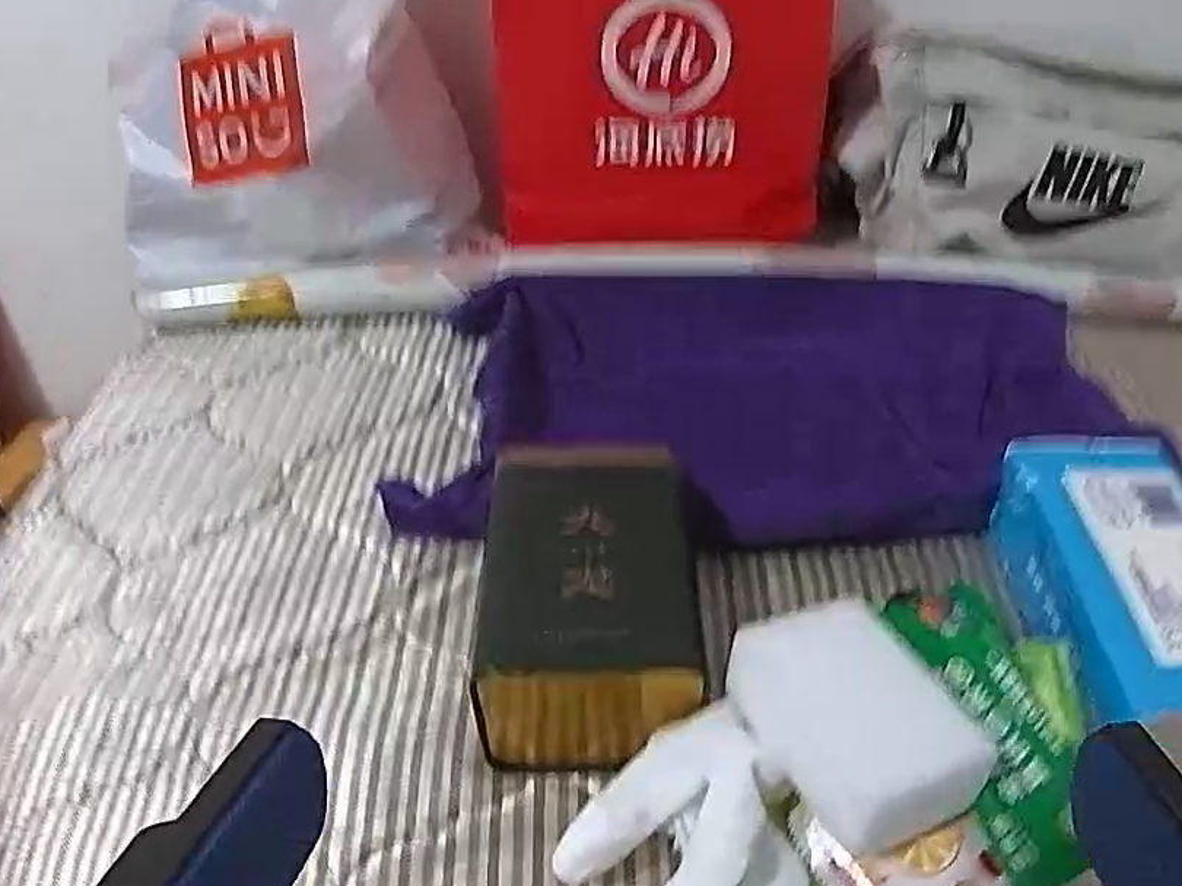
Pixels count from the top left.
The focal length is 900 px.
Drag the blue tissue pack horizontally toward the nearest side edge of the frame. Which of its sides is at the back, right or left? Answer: left
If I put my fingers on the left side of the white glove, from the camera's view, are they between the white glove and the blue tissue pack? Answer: no
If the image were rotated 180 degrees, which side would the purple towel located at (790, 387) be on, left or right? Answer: left
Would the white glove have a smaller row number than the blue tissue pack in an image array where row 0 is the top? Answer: no
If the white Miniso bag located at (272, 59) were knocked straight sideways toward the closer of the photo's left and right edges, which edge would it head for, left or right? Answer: left
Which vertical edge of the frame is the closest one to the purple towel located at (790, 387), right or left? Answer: right
